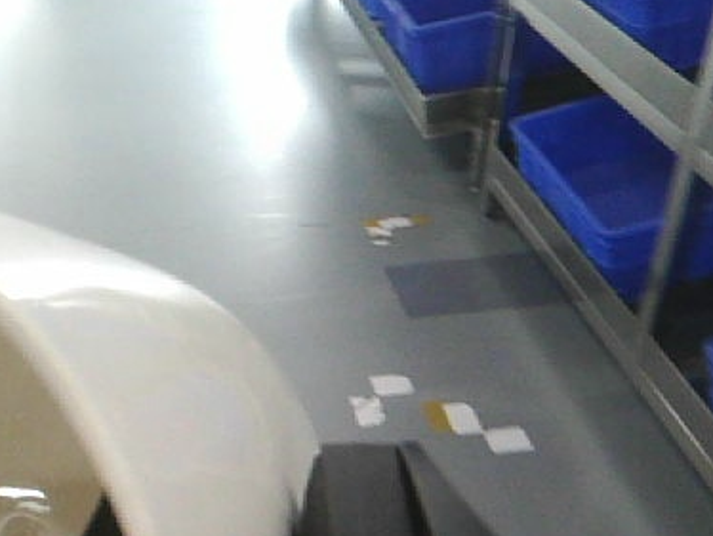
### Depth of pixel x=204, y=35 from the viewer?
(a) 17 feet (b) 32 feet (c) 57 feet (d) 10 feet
(d) 10 feet

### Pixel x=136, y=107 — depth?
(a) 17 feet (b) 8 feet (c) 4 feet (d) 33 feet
(b) 8 feet

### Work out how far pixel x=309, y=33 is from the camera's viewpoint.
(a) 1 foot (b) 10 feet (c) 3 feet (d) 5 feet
(b) 10 feet

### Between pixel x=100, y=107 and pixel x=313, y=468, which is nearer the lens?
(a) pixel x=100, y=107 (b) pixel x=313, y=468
(b) pixel x=313, y=468

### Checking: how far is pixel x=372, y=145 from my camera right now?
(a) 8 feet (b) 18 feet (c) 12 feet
(a) 8 feet

